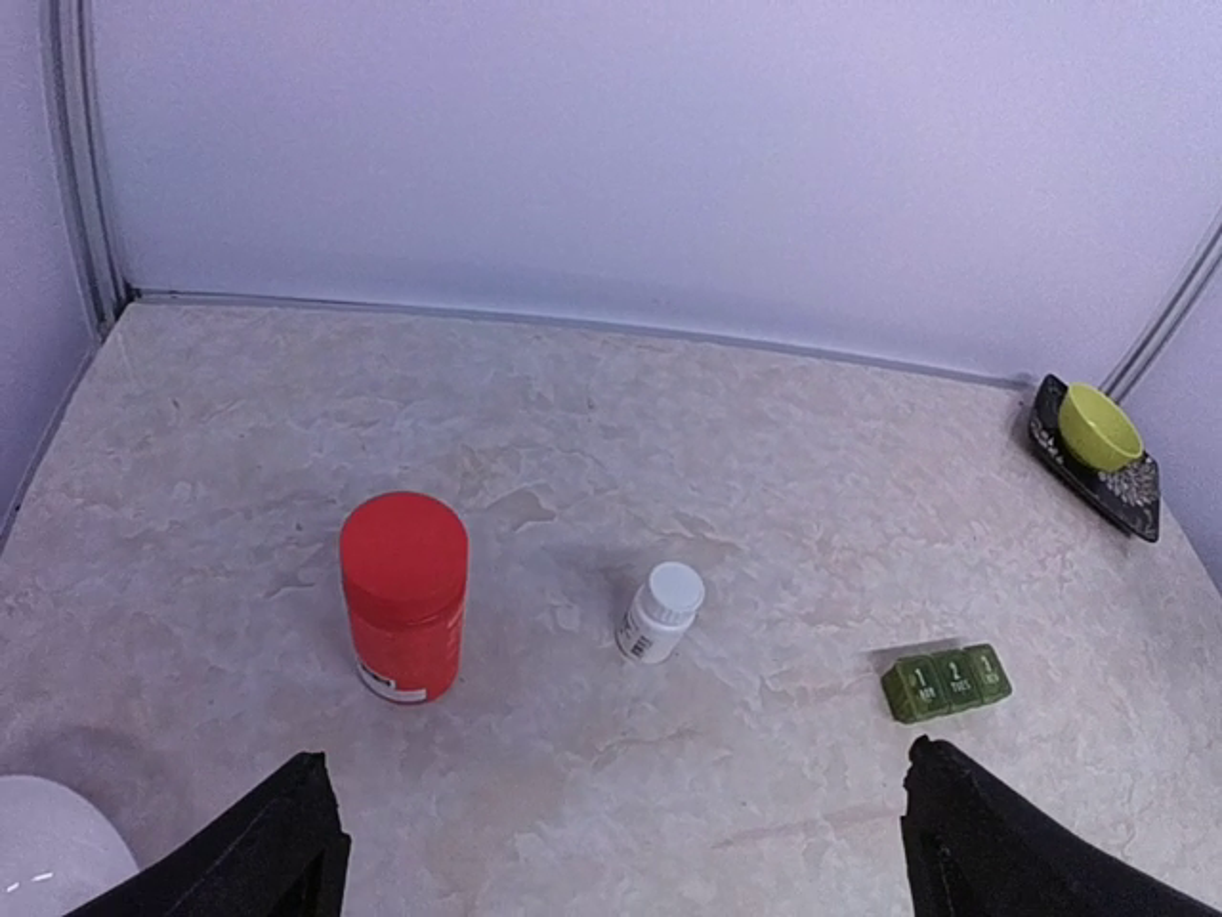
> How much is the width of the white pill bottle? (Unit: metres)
0.030 meters
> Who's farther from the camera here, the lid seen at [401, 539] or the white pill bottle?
The white pill bottle
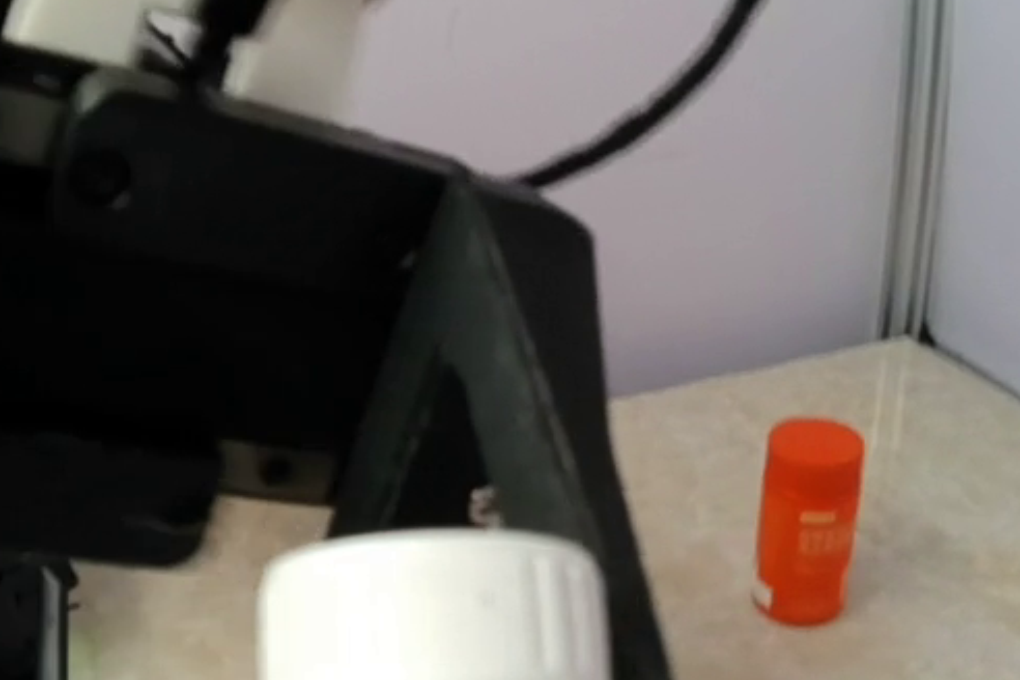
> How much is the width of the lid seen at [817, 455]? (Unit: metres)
0.047 meters
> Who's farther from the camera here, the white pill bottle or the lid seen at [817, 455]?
The lid
